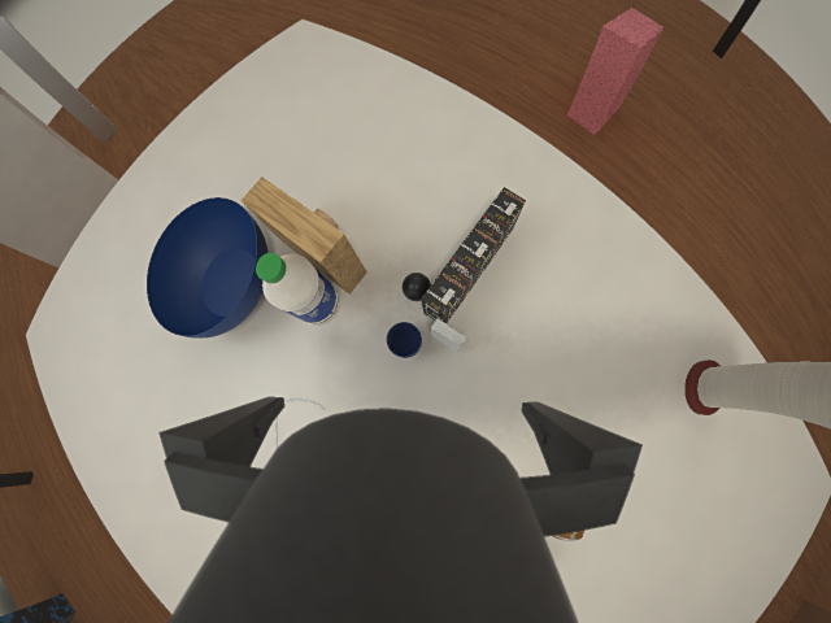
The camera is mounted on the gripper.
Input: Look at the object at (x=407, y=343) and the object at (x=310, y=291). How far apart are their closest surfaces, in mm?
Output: 85
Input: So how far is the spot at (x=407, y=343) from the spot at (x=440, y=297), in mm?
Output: 107
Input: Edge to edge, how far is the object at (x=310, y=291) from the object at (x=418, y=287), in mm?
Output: 91
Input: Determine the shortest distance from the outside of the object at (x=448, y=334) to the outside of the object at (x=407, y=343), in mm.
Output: 13
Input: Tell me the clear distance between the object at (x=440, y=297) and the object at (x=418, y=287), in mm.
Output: 8
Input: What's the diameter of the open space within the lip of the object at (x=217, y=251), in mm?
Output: 205
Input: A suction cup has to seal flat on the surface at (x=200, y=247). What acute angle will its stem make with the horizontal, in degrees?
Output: 40
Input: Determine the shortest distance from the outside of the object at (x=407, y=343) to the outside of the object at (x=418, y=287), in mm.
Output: 33
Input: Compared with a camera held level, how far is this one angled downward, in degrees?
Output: 78
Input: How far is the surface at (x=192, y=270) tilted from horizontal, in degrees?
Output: 44
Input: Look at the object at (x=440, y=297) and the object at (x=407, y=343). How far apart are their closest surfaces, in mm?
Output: 24
